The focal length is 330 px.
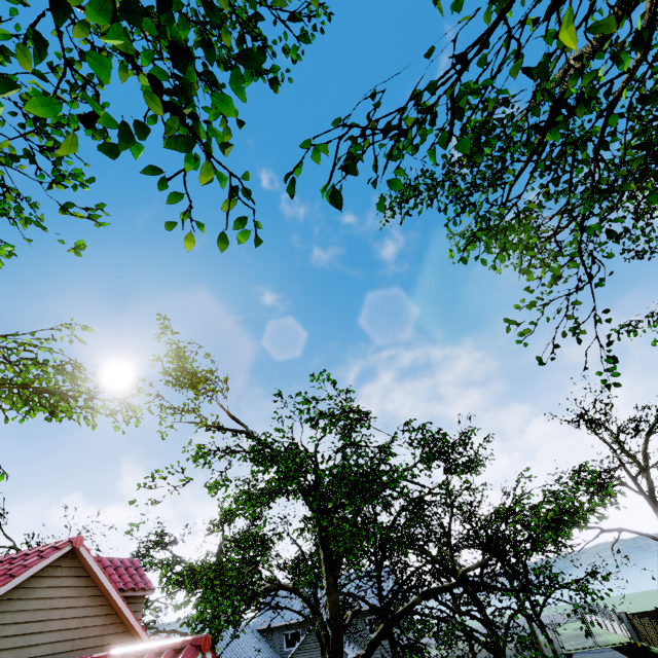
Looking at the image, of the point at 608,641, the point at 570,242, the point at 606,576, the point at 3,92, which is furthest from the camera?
the point at 608,641

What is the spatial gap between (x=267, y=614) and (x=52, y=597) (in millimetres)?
35658

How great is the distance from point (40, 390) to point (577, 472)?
15604mm

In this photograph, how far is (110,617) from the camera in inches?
430

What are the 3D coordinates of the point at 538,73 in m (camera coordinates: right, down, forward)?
(0.98, -1.20, 1.54)

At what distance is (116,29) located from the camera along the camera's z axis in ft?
3.26

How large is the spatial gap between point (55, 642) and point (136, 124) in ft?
47.3

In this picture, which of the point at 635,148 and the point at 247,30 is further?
the point at 247,30

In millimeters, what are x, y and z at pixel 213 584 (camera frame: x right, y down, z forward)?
(-3241, 7159, 9219)

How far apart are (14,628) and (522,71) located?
14916 millimetres

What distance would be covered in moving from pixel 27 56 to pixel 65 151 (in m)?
0.35

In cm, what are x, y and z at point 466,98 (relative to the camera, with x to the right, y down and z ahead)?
(82, -137, 196)

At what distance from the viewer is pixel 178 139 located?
4.51 feet

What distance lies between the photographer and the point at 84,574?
1063 centimetres

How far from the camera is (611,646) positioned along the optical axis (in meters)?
33.8

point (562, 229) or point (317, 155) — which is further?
point (562, 229)

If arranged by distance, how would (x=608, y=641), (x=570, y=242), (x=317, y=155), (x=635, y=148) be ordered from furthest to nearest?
(x=608, y=641) → (x=570, y=242) → (x=635, y=148) → (x=317, y=155)

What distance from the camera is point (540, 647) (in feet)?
105

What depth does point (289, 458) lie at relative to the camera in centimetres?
812

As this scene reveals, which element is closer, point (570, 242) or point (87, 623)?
point (570, 242)

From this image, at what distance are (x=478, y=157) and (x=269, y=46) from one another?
10.3 meters

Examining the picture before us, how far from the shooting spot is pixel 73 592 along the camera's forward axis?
10.2m

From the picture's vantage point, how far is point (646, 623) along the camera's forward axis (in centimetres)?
3036
